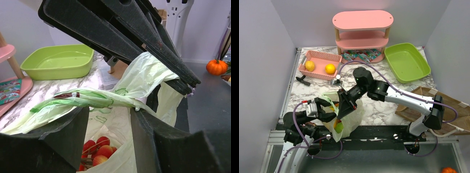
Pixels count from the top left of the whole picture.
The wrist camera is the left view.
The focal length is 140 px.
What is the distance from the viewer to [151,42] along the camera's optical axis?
102 mm

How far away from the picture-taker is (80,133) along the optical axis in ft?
0.352

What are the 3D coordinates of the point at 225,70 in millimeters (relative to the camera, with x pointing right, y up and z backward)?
(495, 79, -635)

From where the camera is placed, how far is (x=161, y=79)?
102 mm

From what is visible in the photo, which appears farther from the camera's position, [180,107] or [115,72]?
[115,72]

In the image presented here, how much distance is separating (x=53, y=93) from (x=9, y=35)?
40.6 cm

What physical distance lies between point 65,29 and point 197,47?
0.811 metres

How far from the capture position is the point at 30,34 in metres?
0.828

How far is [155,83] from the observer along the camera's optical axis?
0.337ft

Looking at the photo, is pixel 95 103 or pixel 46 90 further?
pixel 46 90

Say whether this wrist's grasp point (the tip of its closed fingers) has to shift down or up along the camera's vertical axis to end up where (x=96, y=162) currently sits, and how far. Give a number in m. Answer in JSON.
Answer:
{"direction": "down", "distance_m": 0.157}

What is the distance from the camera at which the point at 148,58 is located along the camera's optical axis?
10.4 cm

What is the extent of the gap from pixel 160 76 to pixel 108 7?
0.062m

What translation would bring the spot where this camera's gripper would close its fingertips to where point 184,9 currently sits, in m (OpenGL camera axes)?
(0.193, 0.235, -0.234)

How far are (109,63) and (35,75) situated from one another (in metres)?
0.647

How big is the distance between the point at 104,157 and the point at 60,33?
89.4 centimetres

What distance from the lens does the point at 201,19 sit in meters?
0.671

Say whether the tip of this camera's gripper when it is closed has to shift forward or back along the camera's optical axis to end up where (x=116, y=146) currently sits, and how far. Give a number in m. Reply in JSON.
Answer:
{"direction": "forward", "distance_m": 0.238}

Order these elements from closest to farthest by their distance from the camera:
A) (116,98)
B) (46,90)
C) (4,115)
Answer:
(116,98) → (4,115) → (46,90)

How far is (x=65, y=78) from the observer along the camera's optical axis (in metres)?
0.710

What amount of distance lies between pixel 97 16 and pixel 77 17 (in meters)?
0.015

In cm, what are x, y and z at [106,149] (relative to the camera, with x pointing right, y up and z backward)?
(-2.6, -15.6, -35.9)

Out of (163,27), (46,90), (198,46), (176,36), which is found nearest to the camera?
(163,27)

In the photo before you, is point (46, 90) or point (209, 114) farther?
point (46, 90)

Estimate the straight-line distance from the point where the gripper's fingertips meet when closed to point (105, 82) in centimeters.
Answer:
47.5

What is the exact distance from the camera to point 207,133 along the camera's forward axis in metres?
0.034

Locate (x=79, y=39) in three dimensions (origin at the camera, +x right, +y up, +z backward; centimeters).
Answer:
(-3.3, 4.5, -12.9)
